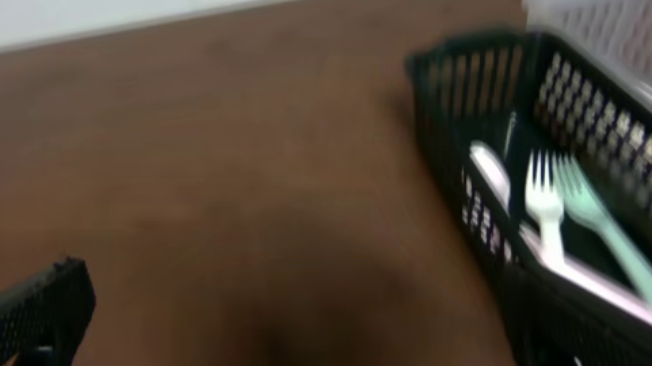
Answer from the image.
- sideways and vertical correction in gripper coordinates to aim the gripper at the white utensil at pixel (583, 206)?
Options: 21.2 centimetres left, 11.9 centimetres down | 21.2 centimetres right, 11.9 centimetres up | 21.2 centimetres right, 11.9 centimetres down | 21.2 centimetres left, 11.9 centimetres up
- 21.2 centimetres right, 11.9 centimetres down
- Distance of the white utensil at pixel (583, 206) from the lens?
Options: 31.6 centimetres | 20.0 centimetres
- 31.6 centimetres
